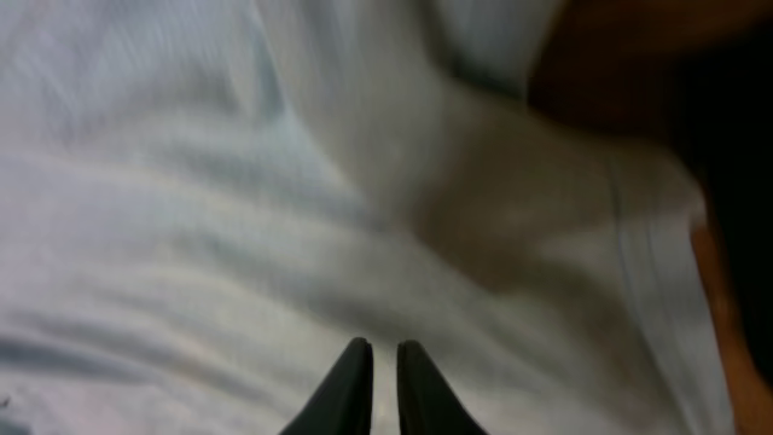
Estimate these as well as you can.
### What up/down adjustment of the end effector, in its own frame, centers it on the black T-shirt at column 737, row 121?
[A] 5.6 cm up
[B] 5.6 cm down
A

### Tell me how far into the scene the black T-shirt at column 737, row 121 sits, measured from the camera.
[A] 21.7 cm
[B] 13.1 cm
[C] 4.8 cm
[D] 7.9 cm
D

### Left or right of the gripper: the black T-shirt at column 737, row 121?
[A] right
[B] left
A

